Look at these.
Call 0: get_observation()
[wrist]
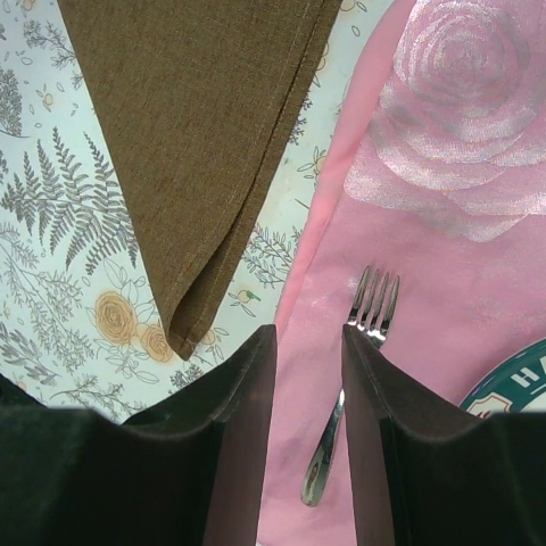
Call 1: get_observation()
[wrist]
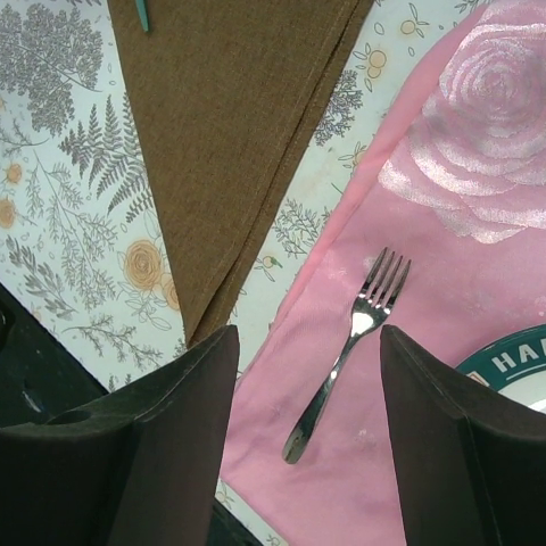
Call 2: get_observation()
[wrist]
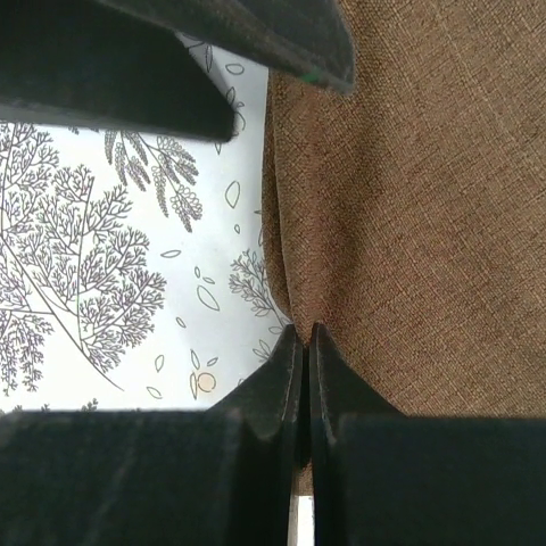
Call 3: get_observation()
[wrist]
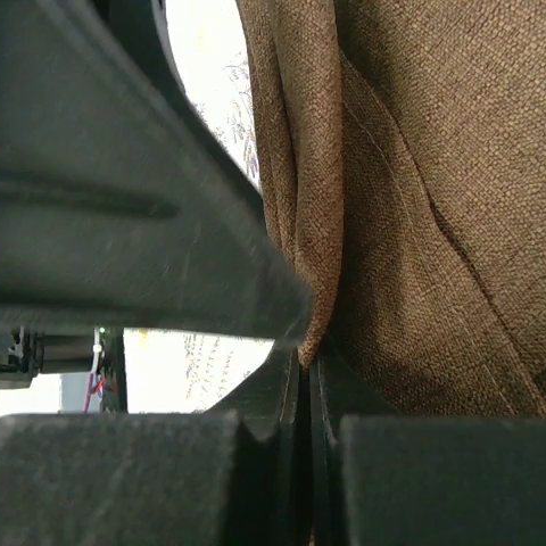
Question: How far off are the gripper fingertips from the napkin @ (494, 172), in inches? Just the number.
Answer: 3.0

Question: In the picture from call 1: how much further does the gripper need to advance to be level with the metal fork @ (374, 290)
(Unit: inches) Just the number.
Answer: 3.5

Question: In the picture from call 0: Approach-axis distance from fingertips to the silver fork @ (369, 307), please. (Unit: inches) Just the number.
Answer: 2.3

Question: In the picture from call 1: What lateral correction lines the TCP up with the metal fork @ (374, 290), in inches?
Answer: right: 1.6

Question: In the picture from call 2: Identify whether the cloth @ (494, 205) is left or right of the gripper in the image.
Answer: right

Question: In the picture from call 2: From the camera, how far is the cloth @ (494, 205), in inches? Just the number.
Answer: 5.7

